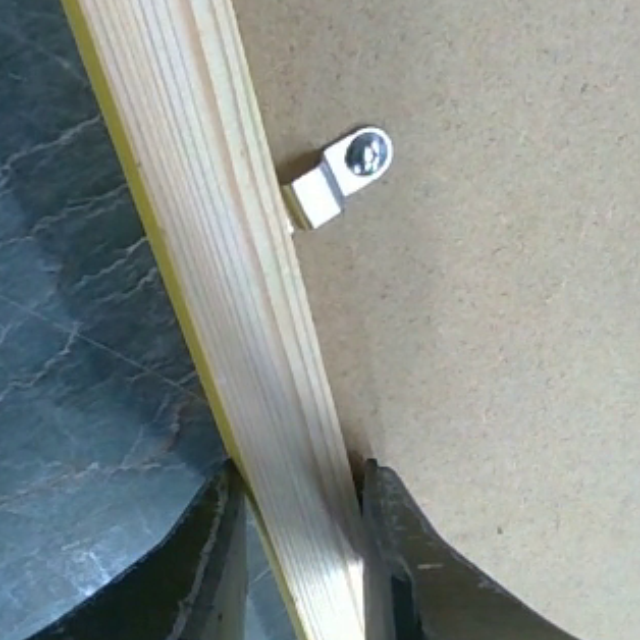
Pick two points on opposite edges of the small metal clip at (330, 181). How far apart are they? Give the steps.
Real size ≈ 1.8 cm
Opposite edges: (292, 216), (385, 133)
Size in pixels = sqrt((385 - 292)^2 + (216 - 133)^2) = 125 px
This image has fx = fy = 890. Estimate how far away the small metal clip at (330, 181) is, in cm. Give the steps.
Depth = focal length * real size / size in pixels = 890 * 1.8 / 125 = 12.8 cm
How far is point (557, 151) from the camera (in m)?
0.140
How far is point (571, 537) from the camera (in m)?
0.200
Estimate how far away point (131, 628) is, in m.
0.082
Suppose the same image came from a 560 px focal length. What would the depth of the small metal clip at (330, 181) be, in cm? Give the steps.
Depth = focal length * real size / size in pixels = 560 * 1.8 / 125 = 8.1 cm
